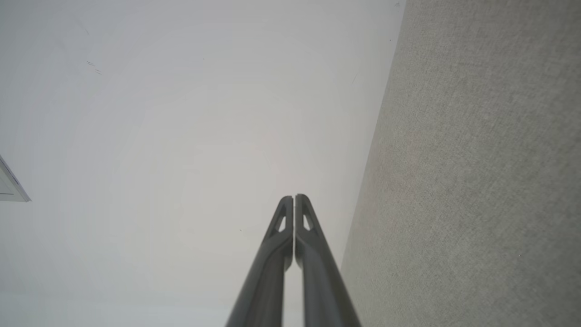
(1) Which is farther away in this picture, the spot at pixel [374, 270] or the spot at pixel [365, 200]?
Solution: the spot at pixel [365, 200]
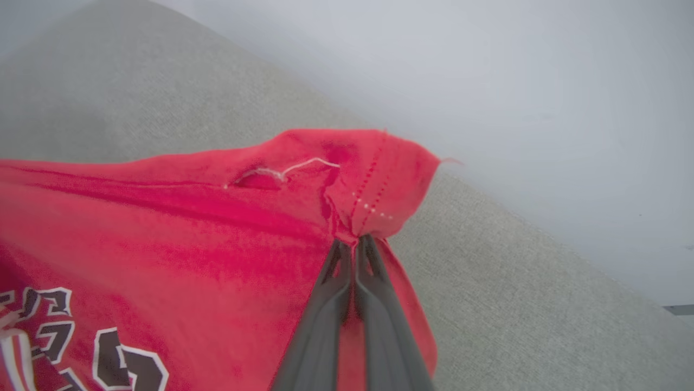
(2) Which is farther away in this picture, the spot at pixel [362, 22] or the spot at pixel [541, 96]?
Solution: the spot at pixel [362, 22]
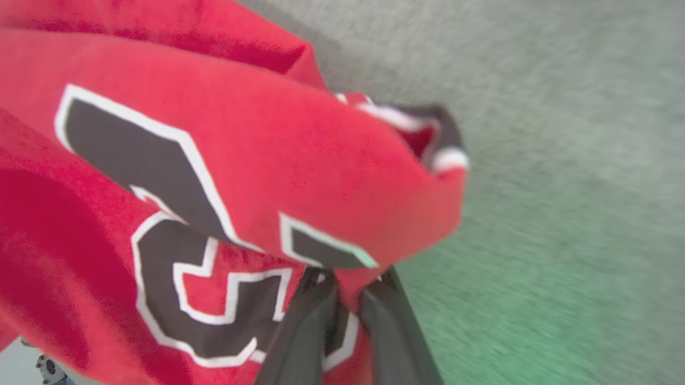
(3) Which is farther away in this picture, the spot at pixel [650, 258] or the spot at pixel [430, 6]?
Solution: the spot at pixel [430, 6]
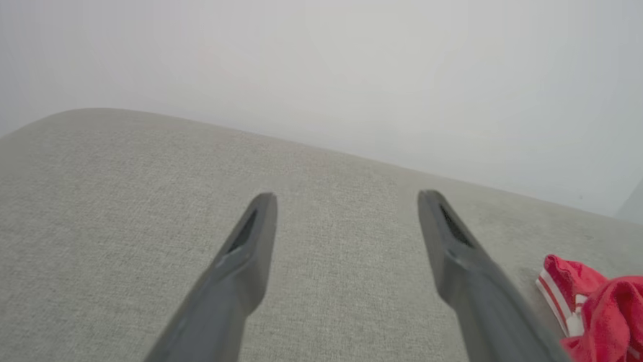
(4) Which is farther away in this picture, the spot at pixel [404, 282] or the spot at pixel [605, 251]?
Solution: the spot at pixel [605, 251]
